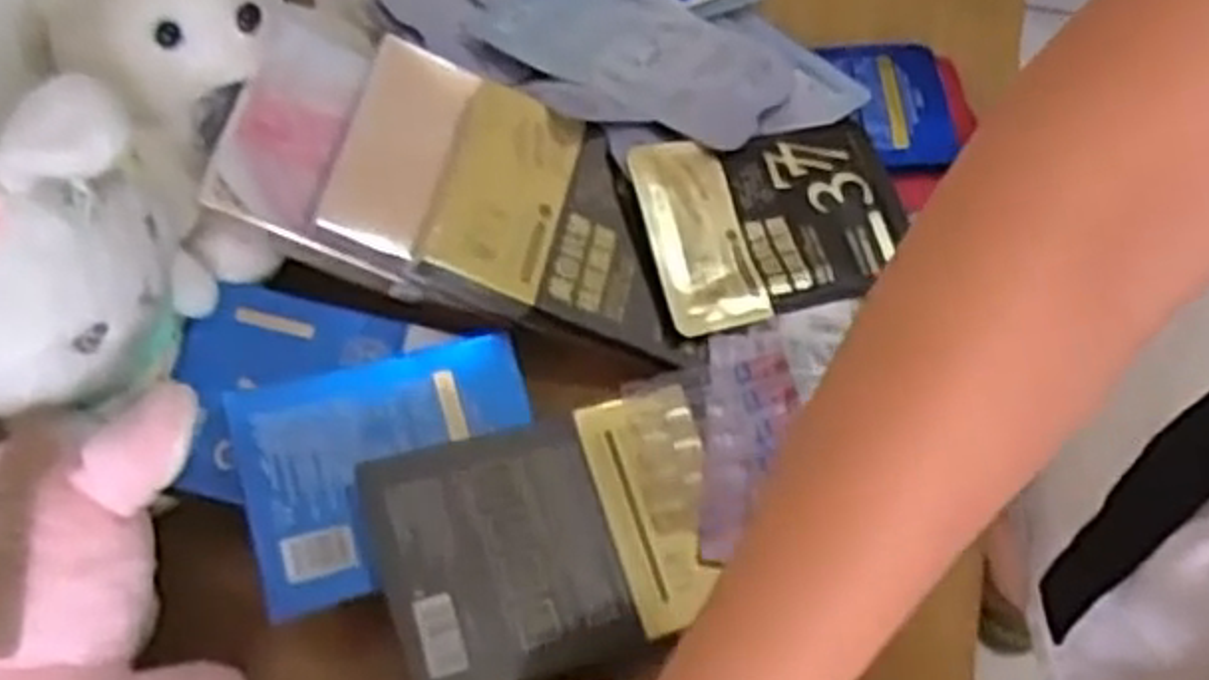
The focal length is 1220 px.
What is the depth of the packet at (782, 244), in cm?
73.5
